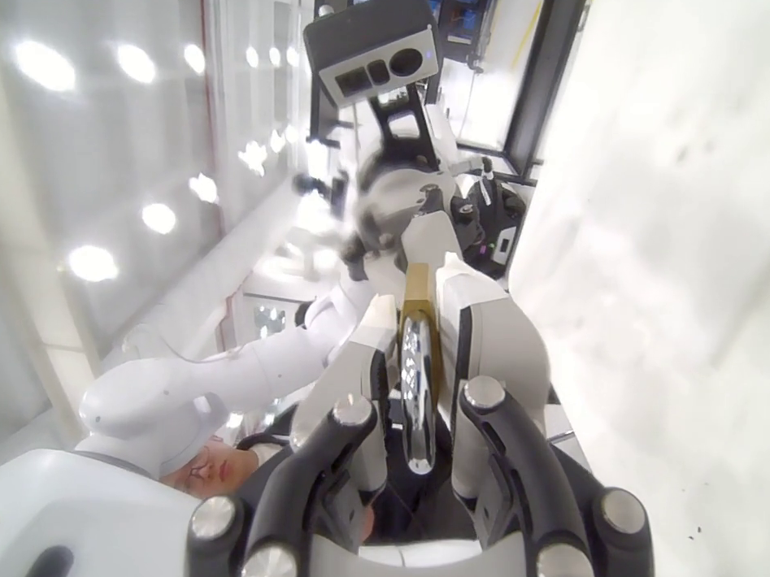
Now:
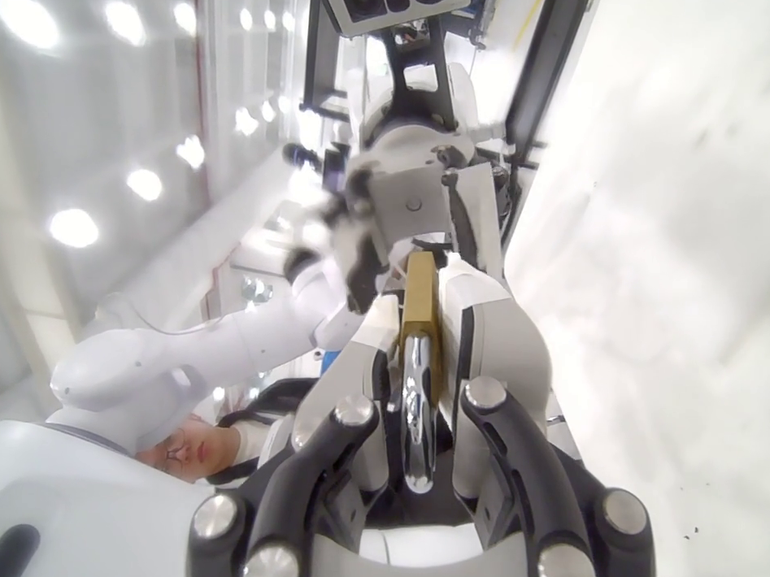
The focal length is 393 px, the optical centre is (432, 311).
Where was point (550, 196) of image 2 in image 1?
[545, 216]
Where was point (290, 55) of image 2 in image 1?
[296, 89]
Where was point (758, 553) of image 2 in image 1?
[755, 548]
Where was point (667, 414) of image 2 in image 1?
[665, 418]
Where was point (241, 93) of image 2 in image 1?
[249, 126]
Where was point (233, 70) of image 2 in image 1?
[241, 105]
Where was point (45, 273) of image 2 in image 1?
[65, 307]
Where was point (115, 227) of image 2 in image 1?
[131, 261]
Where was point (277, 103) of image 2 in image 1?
[285, 134]
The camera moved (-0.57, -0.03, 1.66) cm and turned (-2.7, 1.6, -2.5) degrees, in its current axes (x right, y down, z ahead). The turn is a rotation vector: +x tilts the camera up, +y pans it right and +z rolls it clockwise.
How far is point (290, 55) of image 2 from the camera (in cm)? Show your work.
Match in image 1: (296, 89)
Lens distortion: too large to triangulate
Estimated depth ≈ 482.9 cm
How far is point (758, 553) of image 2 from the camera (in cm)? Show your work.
Match in image 1: (755, 548)
Lens distortion: too large to triangulate
Estimated depth ≈ 17.4 cm
